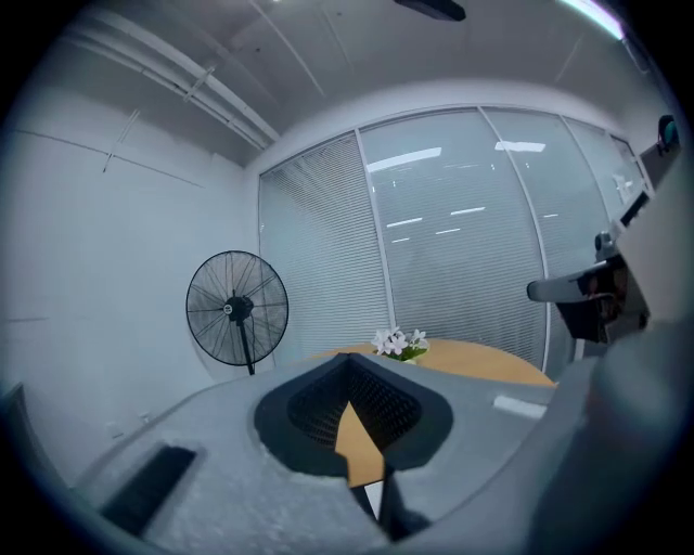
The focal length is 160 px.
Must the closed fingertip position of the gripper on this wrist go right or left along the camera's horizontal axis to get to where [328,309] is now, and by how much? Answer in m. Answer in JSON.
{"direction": "left", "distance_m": 0.154}

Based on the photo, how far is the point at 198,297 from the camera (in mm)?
851

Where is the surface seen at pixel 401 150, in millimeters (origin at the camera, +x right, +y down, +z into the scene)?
(399, -929, 1023)

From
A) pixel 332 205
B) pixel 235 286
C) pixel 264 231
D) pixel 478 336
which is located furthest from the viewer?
pixel 264 231

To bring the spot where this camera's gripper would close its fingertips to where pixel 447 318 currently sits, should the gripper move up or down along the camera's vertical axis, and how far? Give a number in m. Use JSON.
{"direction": "down", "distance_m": 0.222}

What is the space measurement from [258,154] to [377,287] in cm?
194.3

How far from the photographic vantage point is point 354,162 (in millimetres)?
1140

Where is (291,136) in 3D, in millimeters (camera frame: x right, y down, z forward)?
(-594, -1439, 1356)

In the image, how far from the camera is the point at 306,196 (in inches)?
49.65

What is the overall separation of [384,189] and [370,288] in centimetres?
70.2

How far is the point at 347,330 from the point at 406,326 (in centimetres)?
39.8

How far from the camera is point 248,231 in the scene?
1435 mm

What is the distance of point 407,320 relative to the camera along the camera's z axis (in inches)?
38.92

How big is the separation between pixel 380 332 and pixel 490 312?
82.3 centimetres

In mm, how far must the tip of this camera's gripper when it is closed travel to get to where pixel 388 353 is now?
476

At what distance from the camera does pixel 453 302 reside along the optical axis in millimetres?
902

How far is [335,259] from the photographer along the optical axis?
115.7 centimetres

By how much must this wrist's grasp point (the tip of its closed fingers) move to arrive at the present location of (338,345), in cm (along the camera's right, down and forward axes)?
(-7.6, 46.3, 101.5)

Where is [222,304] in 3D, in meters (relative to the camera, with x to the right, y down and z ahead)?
(-0.855, 0.206, 0.950)

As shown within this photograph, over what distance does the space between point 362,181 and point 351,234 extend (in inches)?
16.38

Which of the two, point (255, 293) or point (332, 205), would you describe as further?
point (332, 205)

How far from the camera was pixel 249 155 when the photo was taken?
1.531 m

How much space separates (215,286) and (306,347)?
80.5cm

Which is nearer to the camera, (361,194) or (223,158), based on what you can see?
(361,194)

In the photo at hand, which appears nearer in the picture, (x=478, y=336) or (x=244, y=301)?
(x=478, y=336)

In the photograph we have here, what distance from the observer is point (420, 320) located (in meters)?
0.963

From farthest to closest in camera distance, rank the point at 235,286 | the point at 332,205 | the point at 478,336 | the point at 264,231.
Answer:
the point at 264,231, the point at 332,205, the point at 235,286, the point at 478,336
